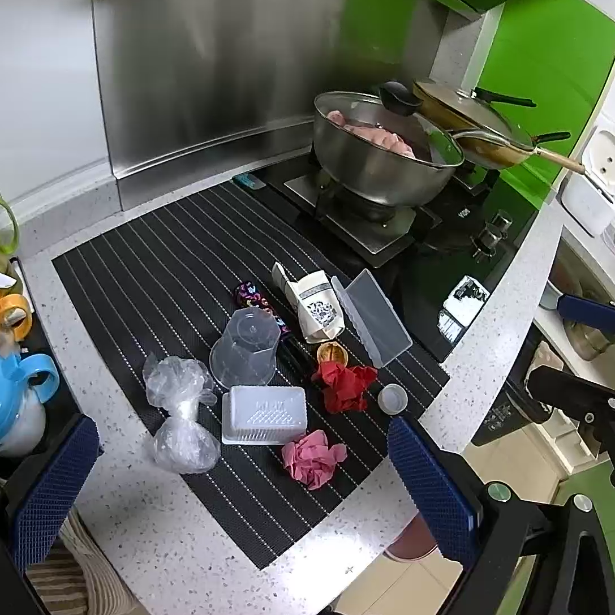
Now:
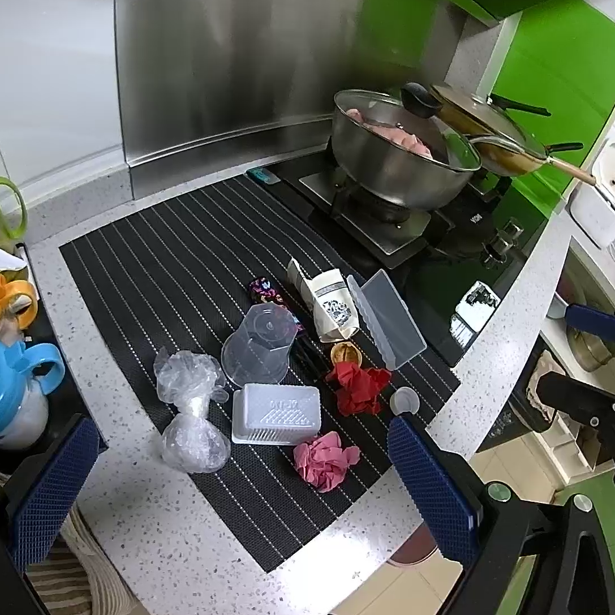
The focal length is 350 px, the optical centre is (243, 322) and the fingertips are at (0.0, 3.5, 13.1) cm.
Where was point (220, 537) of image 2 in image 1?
[213, 536]
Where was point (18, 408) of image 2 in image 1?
[16, 416]
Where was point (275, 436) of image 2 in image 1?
[264, 436]
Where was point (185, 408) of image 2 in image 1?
[175, 412]
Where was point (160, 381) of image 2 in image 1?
[149, 386]
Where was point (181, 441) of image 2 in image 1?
[171, 443]
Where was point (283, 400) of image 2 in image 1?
[269, 401]
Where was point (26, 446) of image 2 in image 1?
[25, 452]
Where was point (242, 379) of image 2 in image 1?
[230, 381]
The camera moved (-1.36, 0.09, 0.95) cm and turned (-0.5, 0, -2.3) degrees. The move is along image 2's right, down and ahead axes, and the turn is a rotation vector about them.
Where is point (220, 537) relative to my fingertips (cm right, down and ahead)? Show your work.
Same point in image 1: (213, 536)
Lens distortion: too large to triangulate
Estimated depth ≈ 25.5 cm
Right of the camera ≈ -1.9 cm
Down from the camera ≈ 18.2 cm
From the fingertips = (right, down, depth) − fingertips = (-1.9, 18.2, 25.5) − (0.0, 3.5, 13.1) = (-1.9, 14.7, 12.4) cm
Between the fingers? no
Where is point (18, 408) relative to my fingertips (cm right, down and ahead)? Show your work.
Same point in image 1: (16, 416)
Lens distortion: too large to triangulate
Estimated depth ≈ 23.2 cm
Right of the camera ≈ -18.0 cm
Down from the camera ≈ 6.9 cm
From the fingertips = (right, down, depth) − fingertips = (-18.0, 6.9, 23.2) − (0.0, 3.5, 13.1) = (-18.0, 3.4, 10.1) cm
Between the fingers? no
